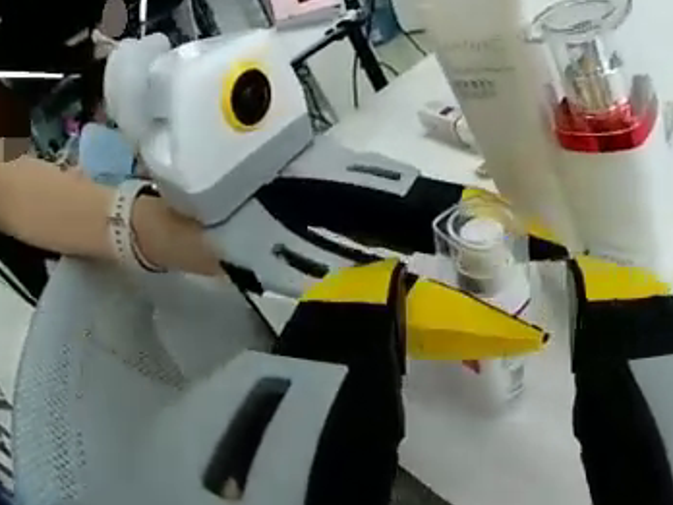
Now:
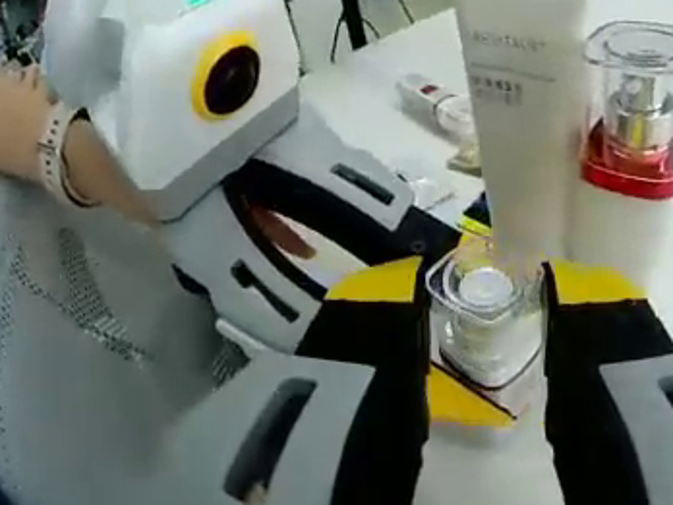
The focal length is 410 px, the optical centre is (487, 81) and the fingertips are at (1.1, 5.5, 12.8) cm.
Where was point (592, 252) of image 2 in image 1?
[593, 212]
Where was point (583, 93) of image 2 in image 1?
[543, 73]
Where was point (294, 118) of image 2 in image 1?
[311, 141]
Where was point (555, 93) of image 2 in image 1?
[521, 79]
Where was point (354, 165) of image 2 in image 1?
[366, 162]
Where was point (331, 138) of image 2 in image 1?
[345, 151]
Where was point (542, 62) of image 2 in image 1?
[501, 55]
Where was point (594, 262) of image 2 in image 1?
[611, 248]
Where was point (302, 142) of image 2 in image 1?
[319, 157]
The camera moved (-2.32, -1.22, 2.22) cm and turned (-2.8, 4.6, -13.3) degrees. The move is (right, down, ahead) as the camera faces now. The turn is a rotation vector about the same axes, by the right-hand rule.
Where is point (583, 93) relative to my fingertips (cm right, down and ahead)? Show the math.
In image 1: (543, 73)
Lens distortion: small
With the camera's turn undone = (543, 73) rotated by (2.8, -4.6, 13.3) degrees = (513, 62)
Disparity in x = 513 - 583 = -70 px
Pixels from centre = 513 - 487 = 26 px
Depth = (focal length · move right - pixels from centre · move ahead) / disparity = (410 · (-2.32) - 26 · 2.22) / (-70) = (-951.2 - 57.72) / (-70) = -1008.92 / (-70) = 14.4 cm
Right of the camera = (x - centre x) · depth / focal length = (583 - 487) · 14.4 / 410 = 3.4 cm
Down from the camera = (y - centre y) · depth / focal length = (93 - 81) · 14.4 / 410 = 0.4 cm
Offset = (right, down, depth) - fingertips = (3.4, 0.4, 14.4) - (1.1, 5.5, 12.8) = (2.3, -5.1, 1.6) cm
Between the fingers? no
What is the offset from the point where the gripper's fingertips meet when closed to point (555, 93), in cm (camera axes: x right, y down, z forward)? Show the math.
In image 1: (521, 79)
Lens distortion: small
With the camera's turn undone = (521, 79) rotated by (2.8, -4.6, 13.3) degrees = (490, 63)
Disparity in x = 490 - 555 = -65 px
Pixels from centre = 490 - 487 = 3 px
Depth = (focal length · move right - pixels from centre · move ahead) / disparity = (410 · (-2.32) - 3 · 2.22) / (-65) = (-951.2 - 6.66) / (-65) = -957.86 / (-65) = 14.7 cm
Right of the camera = (x - centre x) · depth / focal length = (555 - 487) · 14.7 / 410 = 2.4 cm
Down from the camera = (y - centre y) · depth / focal length = (93 - 81) · 14.7 / 410 = 0.4 cm
Offset = (right, down, depth) - fingertips = (2.4, 0.4, 14.7) - (1.1, 5.5, 12.8) = (1.3, -5.1, 1.9) cm
Between the fingers? no
